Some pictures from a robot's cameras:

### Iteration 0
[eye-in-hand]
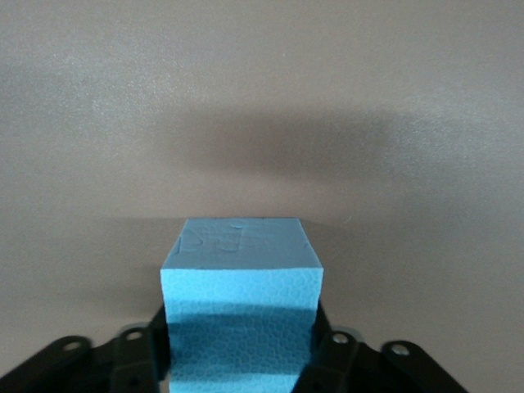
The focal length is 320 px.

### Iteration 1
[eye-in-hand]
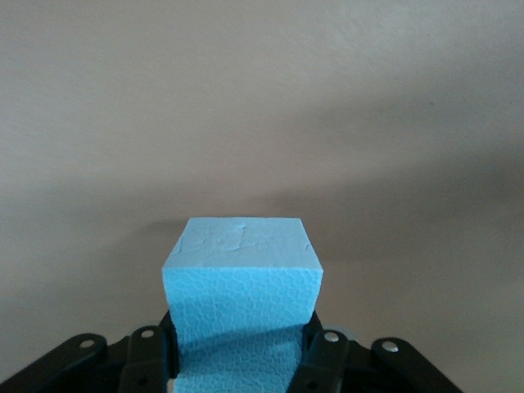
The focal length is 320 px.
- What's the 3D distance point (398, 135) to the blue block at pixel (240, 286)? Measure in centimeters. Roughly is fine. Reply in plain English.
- Taking depth into account, point (398, 135) and the blue block at pixel (240, 286) are 17 cm apart.
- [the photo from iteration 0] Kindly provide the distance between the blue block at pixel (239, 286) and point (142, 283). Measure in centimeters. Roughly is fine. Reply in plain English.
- The distance of the blue block at pixel (239, 286) from point (142, 283) is about 7 cm.
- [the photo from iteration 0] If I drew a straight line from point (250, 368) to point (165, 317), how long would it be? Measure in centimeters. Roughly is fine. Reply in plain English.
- The direct distance between point (250, 368) and point (165, 317) works out to 4 cm.
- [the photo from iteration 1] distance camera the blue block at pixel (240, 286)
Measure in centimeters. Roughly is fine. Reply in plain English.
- The camera is separated from the blue block at pixel (240, 286) by 12 cm.
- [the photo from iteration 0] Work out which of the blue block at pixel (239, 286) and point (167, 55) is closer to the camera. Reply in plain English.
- Of the blue block at pixel (239, 286) and point (167, 55), the camera is closer to the blue block at pixel (239, 286).
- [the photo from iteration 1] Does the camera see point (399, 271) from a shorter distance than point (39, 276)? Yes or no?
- no
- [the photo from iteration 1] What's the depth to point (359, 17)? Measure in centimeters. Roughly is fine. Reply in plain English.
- Point (359, 17) has a depth from the camera of 21 cm.
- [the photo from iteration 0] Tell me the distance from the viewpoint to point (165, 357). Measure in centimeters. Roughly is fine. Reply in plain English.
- The depth at point (165, 357) is 12 cm.
